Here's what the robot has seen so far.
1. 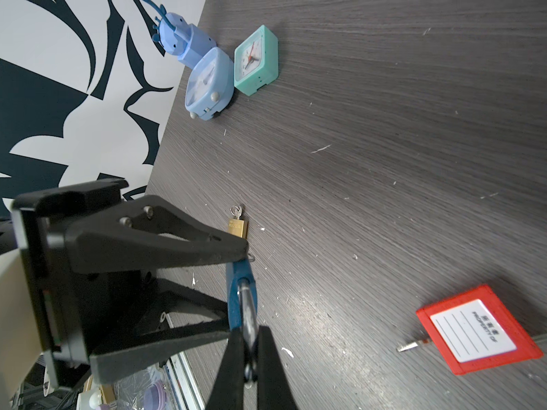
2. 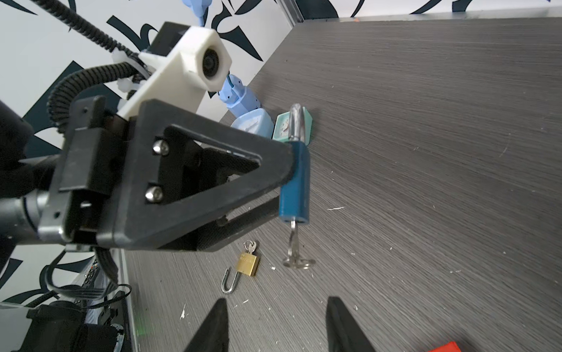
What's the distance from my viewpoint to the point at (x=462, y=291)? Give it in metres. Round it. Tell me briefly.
Roughly 0.22 m.

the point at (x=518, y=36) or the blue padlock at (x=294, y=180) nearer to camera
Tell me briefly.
The blue padlock at (x=294, y=180) is closest.

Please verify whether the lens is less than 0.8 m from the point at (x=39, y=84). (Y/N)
Y

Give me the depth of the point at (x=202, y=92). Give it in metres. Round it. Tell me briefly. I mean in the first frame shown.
The point at (x=202, y=92) sits about 0.35 m away.

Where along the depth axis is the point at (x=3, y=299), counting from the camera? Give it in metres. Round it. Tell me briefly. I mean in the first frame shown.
About 0.08 m.

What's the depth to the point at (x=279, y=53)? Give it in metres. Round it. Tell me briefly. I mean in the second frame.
About 0.64 m from the camera.

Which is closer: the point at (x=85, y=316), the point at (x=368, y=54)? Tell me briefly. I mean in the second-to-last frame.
The point at (x=85, y=316), by the look of it.

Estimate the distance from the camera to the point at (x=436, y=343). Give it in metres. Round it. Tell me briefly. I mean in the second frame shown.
About 0.22 m from the camera.

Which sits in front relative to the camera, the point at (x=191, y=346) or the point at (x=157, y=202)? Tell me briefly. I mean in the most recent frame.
The point at (x=191, y=346), I think.

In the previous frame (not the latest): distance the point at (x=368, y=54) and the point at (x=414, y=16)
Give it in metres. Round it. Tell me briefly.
Approximately 0.04 m.

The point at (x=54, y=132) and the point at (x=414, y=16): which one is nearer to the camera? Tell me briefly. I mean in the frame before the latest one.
The point at (x=414, y=16) is closest.

